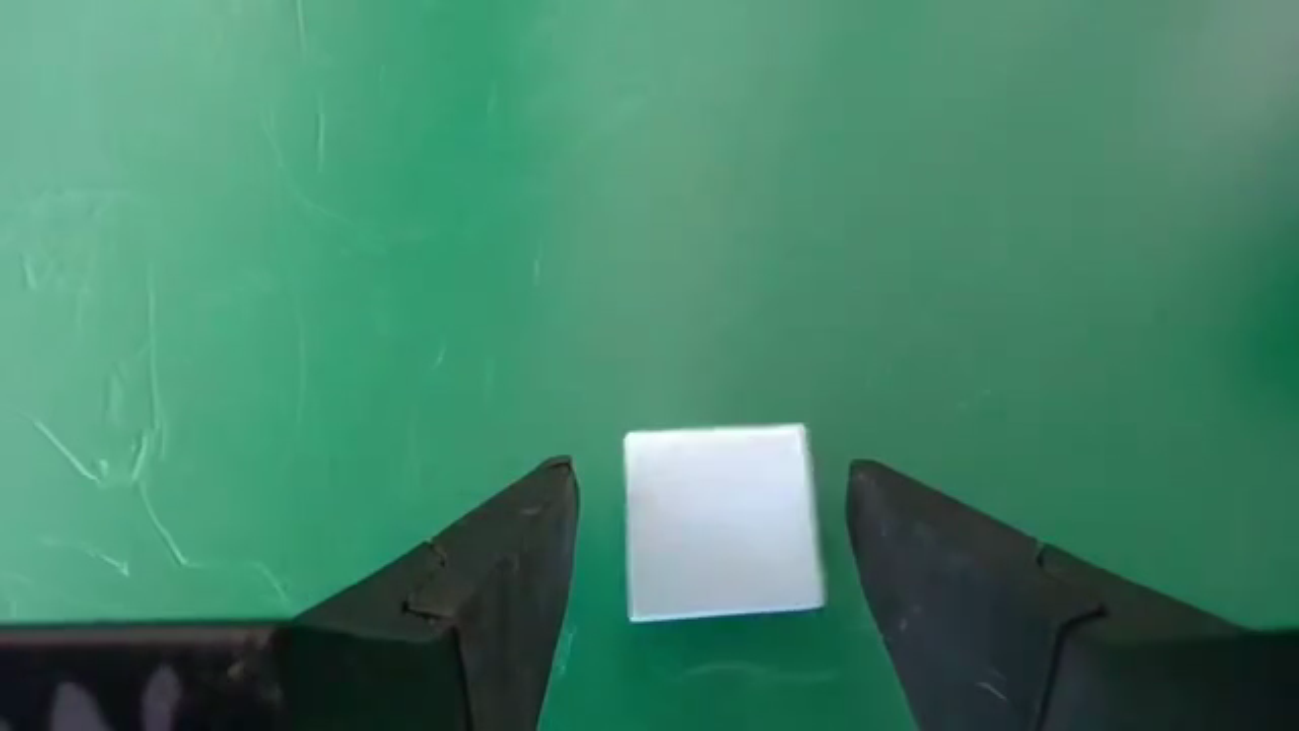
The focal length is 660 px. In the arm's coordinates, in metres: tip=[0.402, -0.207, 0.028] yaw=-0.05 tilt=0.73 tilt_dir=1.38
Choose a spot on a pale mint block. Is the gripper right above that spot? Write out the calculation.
Pale mint block: pixel (721, 516)
Where the gripper would land: (716, 485)
Offset right in the picture ≈ 0.000 m
Offset up in the picture ≈ -0.006 m
Picture right, in the arm's axes = (cos(yaw), sin(yaw)) = (cos(-0.05), sin(-0.05)) = (0.999, -0.050)
Picture up, in the arm's axes = (-sin(yaw), cos(yaw)) = (0.050, 0.999)
Move = offset right × picture right + offset up × picture up = 0.000 × (0.999, -0.050) + (-0.006) × (0.050, 0.999) = (0.000, -0.006) m
New position = tip + move = (0.402, -0.207) + (0.000, -0.006) = (0.402, -0.213) m
Length of the move = √(0.000² + (-0.006)²) = 0.006 m
Lined up (within 0.02 m)? 0.006 < 0.02, so yes
